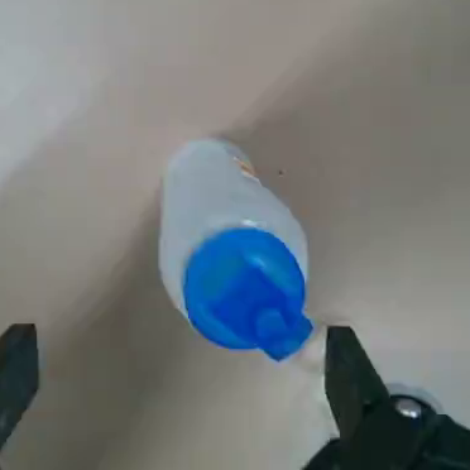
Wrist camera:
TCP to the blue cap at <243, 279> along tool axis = 8.2 centimeters
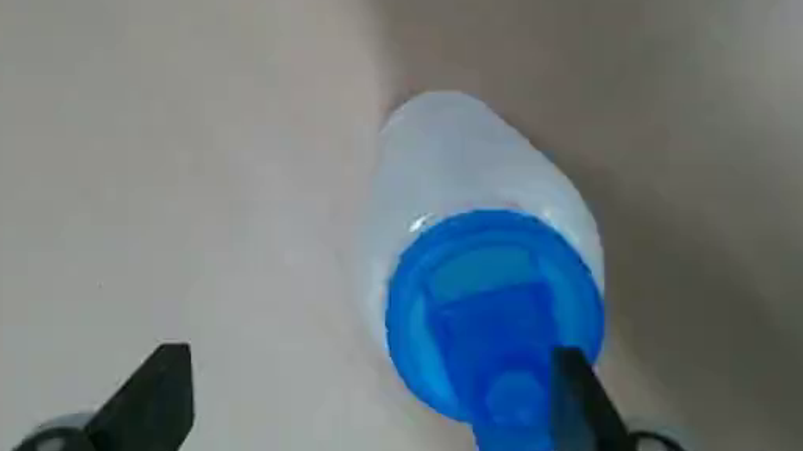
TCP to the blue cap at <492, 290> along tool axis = 0.8 centimeters
